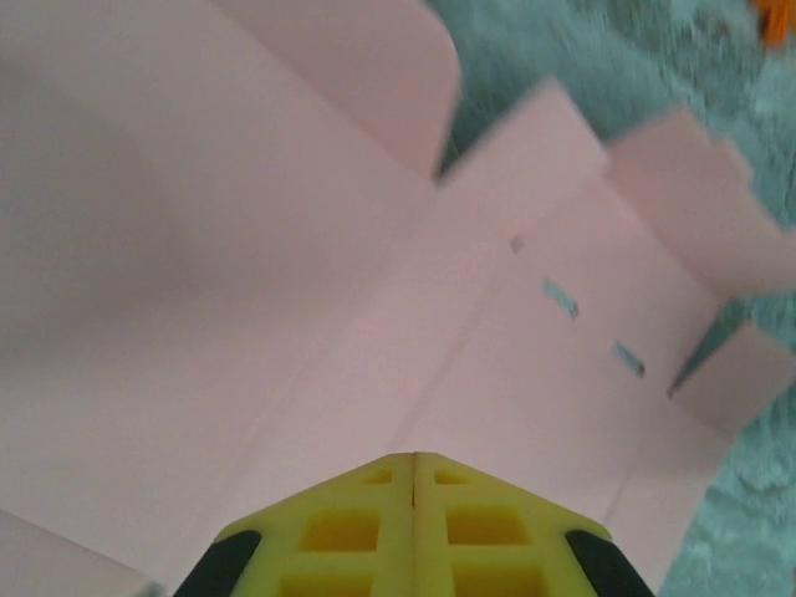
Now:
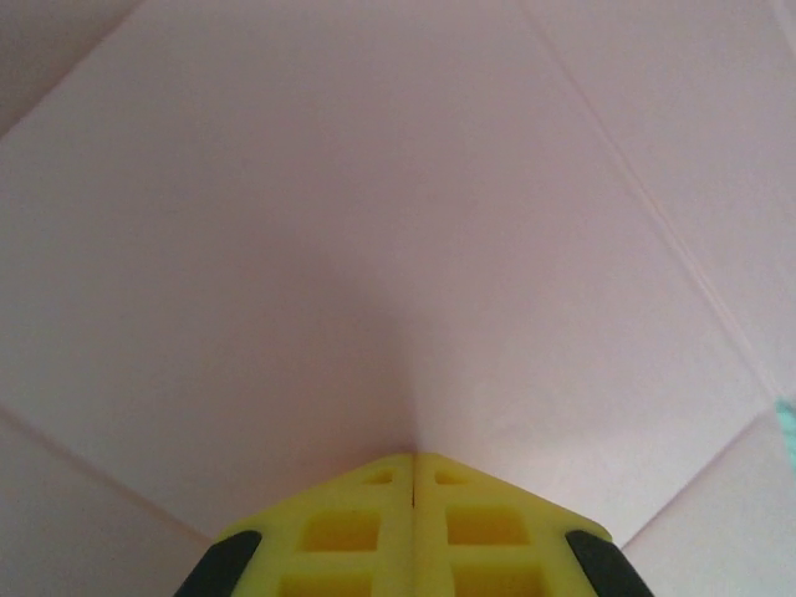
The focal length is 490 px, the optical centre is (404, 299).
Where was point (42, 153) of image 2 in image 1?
out of view
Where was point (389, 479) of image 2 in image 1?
on the gripper
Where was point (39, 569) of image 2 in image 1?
out of view
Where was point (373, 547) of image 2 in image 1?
on the gripper
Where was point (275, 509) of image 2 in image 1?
on the gripper
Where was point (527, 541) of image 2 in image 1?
on the gripper
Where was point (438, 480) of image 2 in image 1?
on the gripper
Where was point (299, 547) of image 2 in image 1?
on the gripper
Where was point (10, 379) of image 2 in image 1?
out of view
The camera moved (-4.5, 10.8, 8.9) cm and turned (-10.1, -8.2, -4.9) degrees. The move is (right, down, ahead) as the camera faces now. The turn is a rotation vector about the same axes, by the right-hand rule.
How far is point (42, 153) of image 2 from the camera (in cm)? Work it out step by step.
Match in image 1: out of view, so can't triangulate
Estimated depth ≈ 6.9 cm
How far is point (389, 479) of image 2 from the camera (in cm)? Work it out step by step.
Match in image 1: it moves with the camera, so can't triangulate
Estimated depth ≈ 7.9 cm
